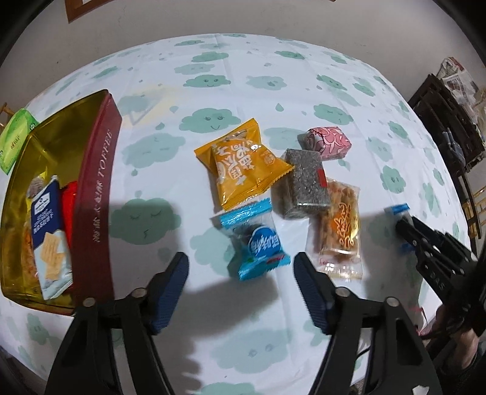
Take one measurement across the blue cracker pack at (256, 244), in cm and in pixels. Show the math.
True size ≈ 5.2 cm
Edges: (243, 206), (265, 271)
Size in the image = √((265 − 243)² + (271 − 206)²) = 69 px
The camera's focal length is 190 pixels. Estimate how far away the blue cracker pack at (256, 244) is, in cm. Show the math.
Distance from the camera = focal length × true size ÷ size in the image = 190 × 5.2 ÷ 69 = 14.3 cm
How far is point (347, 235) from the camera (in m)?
0.142
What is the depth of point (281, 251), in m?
0.132
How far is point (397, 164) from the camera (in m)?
0.215
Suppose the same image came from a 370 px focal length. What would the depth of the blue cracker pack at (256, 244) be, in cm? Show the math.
Distance from the camera = focal length × true size ÷ size in the image = 370 × 5.2 ÷ 69 = 27.9 cm
